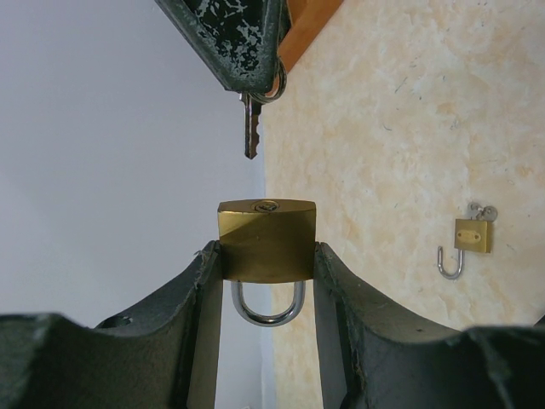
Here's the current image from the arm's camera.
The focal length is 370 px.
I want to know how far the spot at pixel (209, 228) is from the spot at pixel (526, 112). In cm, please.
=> 55.3 centimetres
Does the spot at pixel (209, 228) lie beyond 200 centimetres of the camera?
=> no
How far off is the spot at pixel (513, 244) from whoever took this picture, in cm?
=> 34.1 centimetres
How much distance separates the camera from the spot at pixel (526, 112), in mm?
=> 336 millimetres
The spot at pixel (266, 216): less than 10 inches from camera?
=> yes
